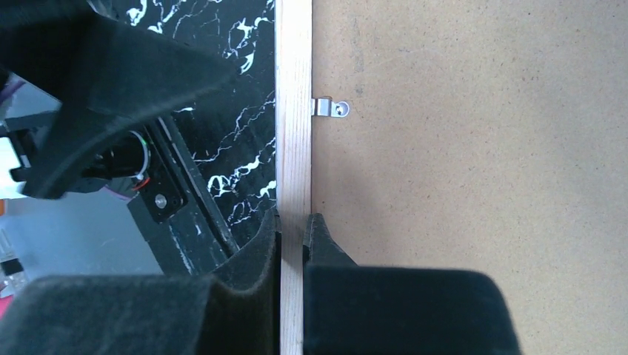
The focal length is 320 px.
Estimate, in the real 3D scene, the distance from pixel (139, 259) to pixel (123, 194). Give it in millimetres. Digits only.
103
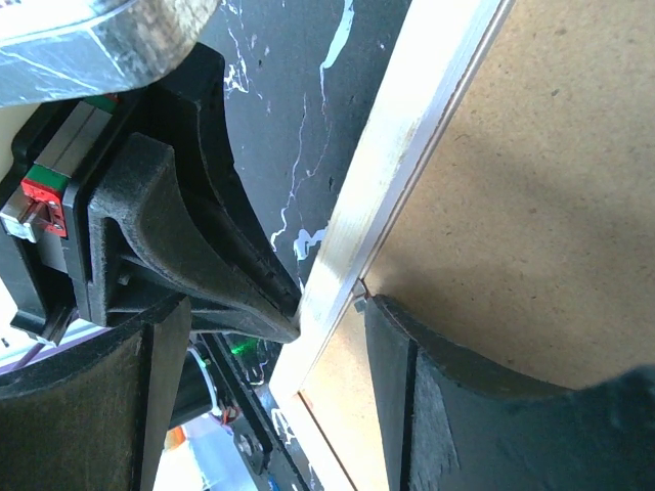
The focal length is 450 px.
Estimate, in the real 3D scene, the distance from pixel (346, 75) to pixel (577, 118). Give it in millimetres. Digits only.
81
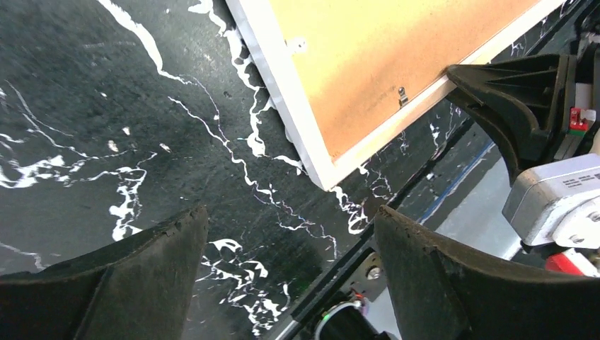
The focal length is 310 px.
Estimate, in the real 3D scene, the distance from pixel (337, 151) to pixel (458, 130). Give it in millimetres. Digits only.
208
